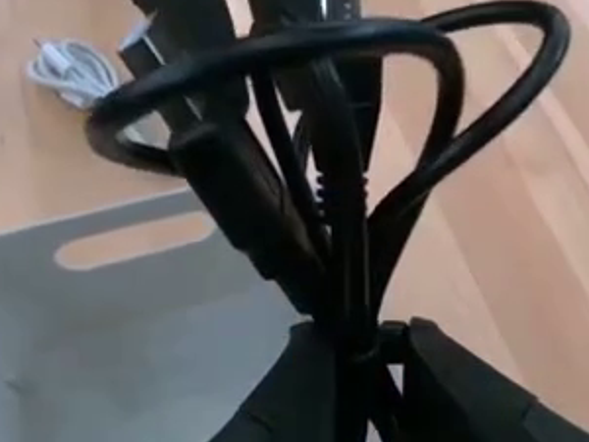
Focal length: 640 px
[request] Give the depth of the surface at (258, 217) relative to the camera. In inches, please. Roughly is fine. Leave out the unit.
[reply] 4
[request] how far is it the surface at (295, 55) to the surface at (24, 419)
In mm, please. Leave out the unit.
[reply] 228
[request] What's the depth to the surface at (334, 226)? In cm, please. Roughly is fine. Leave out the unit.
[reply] 10
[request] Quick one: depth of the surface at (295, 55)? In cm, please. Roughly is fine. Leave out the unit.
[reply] 9
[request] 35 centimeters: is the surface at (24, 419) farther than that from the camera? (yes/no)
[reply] no
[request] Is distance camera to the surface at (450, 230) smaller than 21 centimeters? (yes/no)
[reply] no
